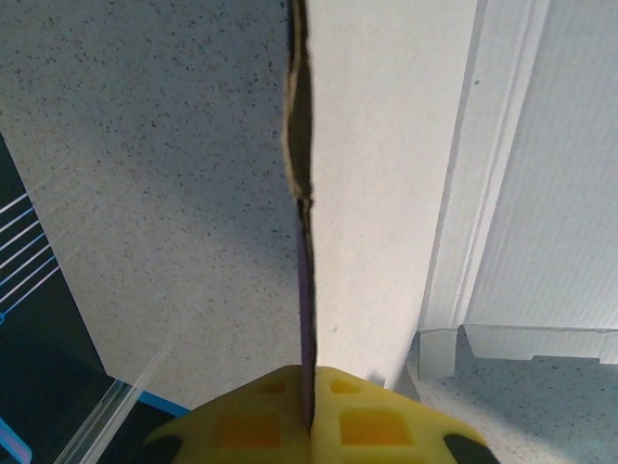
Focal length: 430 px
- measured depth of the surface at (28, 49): 30.5 cm
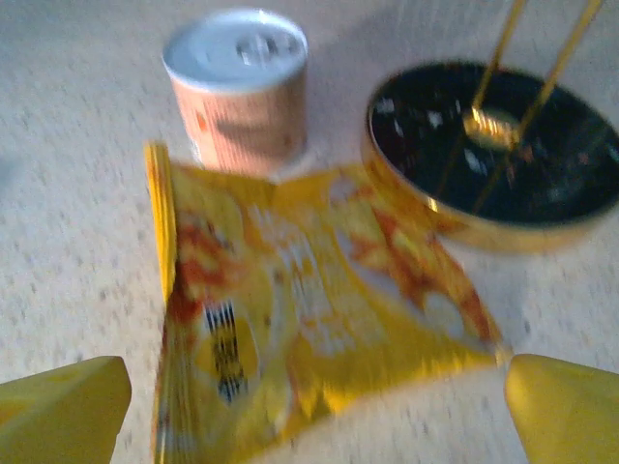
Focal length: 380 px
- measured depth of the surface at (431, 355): 14.5 cm
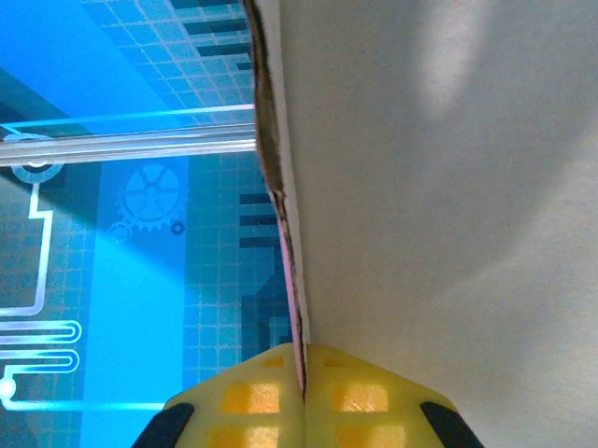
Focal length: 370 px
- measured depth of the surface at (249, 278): 68.4 cm
